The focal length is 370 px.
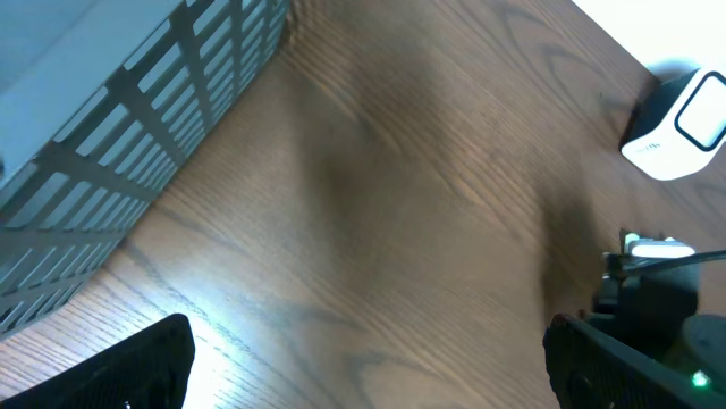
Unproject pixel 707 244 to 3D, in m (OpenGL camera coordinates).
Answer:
(0.490, -0.057, -0.523)

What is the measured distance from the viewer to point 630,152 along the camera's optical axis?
49.3cm

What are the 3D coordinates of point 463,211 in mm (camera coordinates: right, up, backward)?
(114, -8, -429)

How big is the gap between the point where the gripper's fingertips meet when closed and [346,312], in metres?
0.295

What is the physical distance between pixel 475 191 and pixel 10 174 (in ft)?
1.318

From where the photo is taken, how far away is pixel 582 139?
0.489 m

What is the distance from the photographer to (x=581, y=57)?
19.88 inches

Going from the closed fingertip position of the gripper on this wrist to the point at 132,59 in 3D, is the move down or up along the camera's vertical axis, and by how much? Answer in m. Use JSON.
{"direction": "up", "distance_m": 0.091}

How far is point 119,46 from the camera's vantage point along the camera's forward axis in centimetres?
13.2

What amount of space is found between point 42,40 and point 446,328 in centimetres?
47.4

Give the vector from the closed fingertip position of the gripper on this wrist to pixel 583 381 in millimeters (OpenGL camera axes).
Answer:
(49, -5, 15)

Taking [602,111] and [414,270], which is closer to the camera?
[414,270]

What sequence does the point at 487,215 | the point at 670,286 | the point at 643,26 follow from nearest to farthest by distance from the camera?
the point at 670,286 < the point at 487,215 < the point at 643,26

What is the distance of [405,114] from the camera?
42.5 centimetres

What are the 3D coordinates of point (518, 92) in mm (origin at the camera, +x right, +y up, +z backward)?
(197, 145, -471)

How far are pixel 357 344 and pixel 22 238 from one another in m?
0.291

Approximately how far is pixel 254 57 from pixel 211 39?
0.123 meters

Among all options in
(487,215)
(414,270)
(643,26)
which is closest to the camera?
(414,270)

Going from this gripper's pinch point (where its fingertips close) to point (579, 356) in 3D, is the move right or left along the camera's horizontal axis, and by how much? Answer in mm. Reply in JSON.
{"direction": "right", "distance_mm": 48}

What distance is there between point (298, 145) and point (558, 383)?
1.108 feet

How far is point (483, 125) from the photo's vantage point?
45.1cm

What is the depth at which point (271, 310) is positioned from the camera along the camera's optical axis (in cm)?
36.1

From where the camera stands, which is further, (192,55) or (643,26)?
(643,26)

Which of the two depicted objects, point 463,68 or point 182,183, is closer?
point 182,183

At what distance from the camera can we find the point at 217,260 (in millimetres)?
353

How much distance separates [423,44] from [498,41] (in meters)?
0.107

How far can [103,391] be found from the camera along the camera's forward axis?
6.4 centimetres
